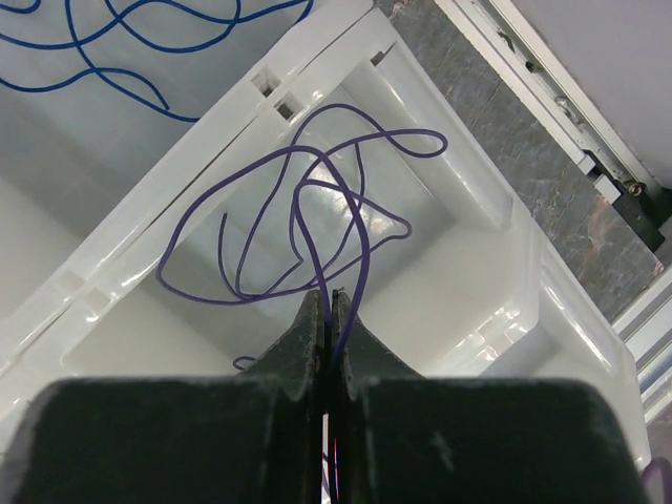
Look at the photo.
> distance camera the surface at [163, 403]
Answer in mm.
33
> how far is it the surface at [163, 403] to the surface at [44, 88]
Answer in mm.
202
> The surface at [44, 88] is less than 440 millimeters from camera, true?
Yes
